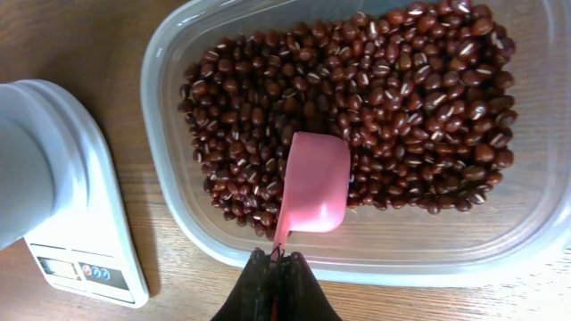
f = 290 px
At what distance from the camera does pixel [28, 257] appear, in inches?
14.6in
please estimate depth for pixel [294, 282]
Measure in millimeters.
70mm
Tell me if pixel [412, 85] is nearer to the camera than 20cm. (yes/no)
yes
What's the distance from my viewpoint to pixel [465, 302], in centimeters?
17.0cm
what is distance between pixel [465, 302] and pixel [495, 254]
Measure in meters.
0.101m
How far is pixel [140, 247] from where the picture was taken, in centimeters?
27.7cm
